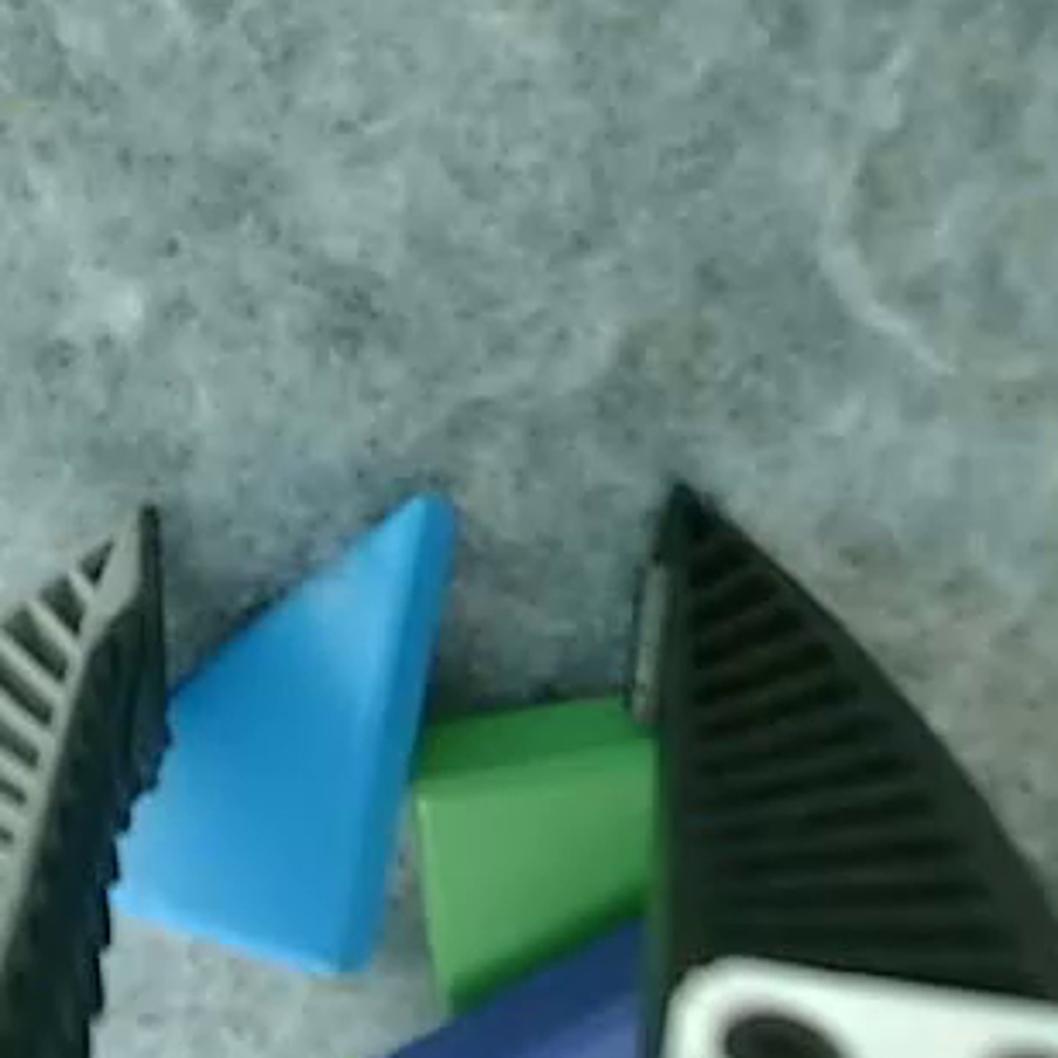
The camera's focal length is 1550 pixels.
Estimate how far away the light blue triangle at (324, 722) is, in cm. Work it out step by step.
Real size ≈ 1.8 cm
Edges: (176, 693), (412, 740)
Apparent size = sqrt((412 - 176)^2 + (740 - 693)^2) = 241 px
Depth = focal length * real size / apparent size = 1550 * 1.8 / 241 = 11.6 cm
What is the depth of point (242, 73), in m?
0.105
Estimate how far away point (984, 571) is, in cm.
11.7
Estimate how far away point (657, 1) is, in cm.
10.3
